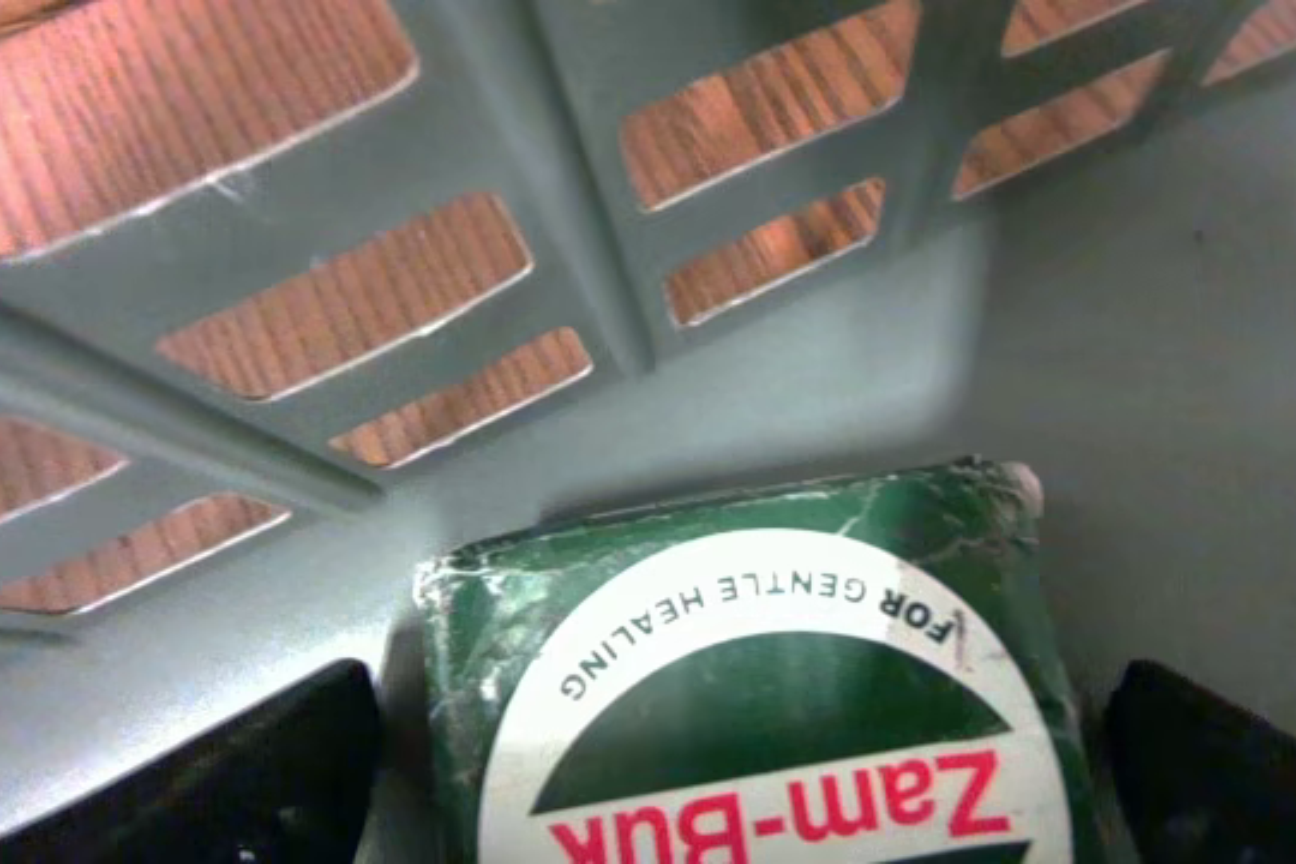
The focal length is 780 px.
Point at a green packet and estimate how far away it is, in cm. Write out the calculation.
Pixel: (745, 673)
Opposite edges: (435, 745), (1056, 656)
Size in pixels = √((1056 - 435)² + (745 - 656)²) = 627 px
Actual size ≈ 6.1 cm
Distance from the camera = focal length · actual size / size in pixels = 780 · 6.1 / 627 = 7.6 cm
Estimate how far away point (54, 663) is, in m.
0.087
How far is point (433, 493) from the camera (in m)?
0.093
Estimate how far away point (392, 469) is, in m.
0.086
